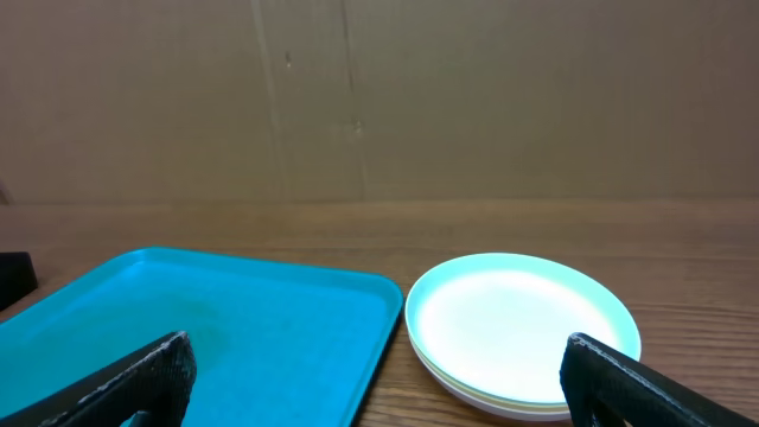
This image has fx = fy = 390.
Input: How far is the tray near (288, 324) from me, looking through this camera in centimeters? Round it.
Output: The camera is 38 centimetres from the tray near (288, 324).
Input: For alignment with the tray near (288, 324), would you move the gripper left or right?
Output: Left for the tray near (288, 324).
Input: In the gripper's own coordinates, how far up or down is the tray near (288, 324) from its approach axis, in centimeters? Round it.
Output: In the gripper's frame, the vertical correction needed to align with the tray near (288, 324) is 19 centimetres down.
